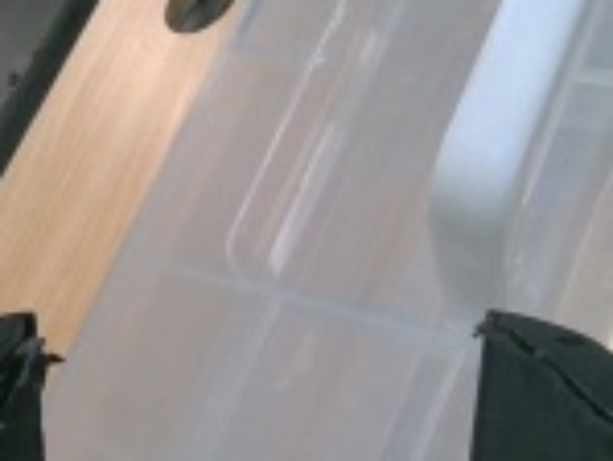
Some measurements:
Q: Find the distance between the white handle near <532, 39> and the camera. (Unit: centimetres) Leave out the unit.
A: 14.6
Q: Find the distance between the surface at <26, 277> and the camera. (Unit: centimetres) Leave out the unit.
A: 48.4
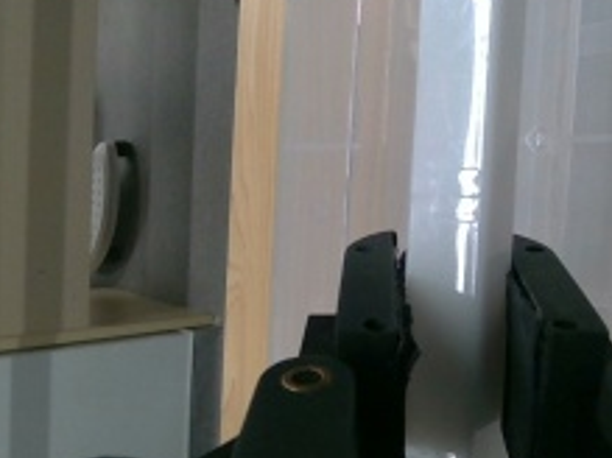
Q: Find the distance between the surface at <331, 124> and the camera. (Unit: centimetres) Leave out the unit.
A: 42.7
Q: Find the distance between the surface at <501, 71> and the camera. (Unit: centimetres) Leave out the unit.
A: 9.3
